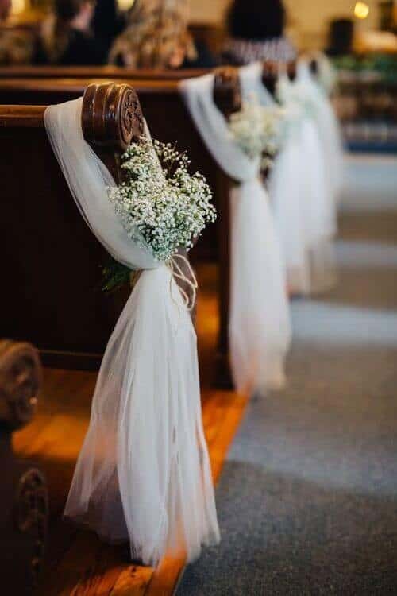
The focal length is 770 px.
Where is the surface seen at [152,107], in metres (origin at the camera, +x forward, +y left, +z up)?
(2.64, 0.16, 0.65)

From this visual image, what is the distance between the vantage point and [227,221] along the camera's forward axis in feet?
9.41

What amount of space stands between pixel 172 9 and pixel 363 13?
1.43 metres

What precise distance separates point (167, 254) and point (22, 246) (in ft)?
1.44

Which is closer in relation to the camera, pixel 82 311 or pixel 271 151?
pixel 82 311

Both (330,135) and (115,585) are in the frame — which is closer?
(115,585)

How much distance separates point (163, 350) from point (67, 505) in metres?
0.48

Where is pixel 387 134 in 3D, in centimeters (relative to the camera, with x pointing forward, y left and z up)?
(953, -234, 202)

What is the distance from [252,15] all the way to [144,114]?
269cm

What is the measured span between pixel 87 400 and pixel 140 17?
2.44 meters

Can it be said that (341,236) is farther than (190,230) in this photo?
Yes

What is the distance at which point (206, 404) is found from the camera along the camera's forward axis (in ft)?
9.55

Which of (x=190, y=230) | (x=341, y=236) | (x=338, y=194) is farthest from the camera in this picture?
(x=338, y=194)

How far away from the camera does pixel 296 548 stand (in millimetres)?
2053

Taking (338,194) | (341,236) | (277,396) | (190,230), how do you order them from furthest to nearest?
1. (338,194)
2. (341,236)
3. (277,396)
4. (190,230)

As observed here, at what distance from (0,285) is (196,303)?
0.53 meters

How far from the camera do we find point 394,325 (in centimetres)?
372

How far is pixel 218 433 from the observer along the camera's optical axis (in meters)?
2.69

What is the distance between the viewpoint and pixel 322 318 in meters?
3.80

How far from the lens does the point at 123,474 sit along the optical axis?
5.92ft

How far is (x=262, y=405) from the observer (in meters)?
2.90

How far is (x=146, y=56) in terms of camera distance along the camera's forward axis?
4031mm

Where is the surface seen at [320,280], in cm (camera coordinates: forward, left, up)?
(438, -70, 10)
